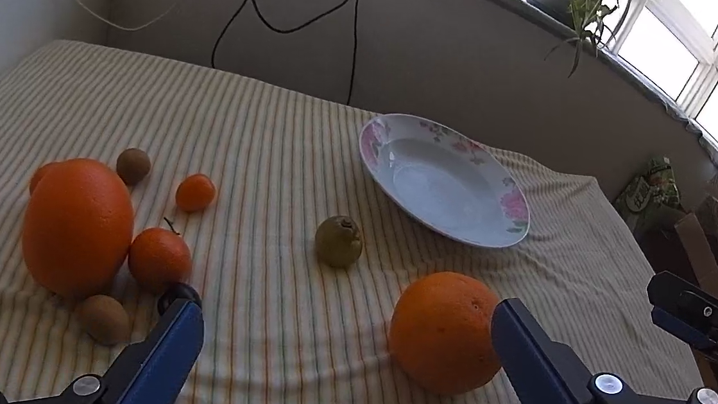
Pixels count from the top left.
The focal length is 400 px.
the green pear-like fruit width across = 0.033 m.
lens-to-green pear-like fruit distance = 0.254 m.
